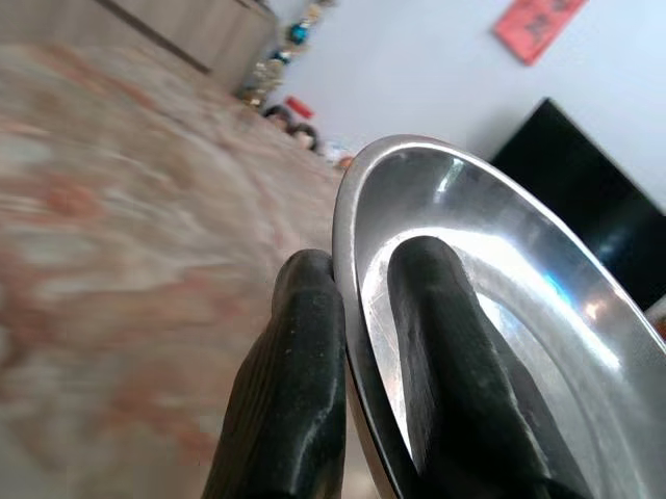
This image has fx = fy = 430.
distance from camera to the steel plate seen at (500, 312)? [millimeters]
Roughly 192 millimeters from the viewpoint.

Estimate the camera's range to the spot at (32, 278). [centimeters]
It's about 22.0 centimeters away.

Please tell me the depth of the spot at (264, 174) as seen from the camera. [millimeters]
Close to 589 millimeters.

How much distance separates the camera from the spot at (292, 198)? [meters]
0.585 meters, roughly.

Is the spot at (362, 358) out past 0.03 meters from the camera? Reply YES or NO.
YES

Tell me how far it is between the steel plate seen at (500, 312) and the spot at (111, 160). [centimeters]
About 33.4 centimeters.

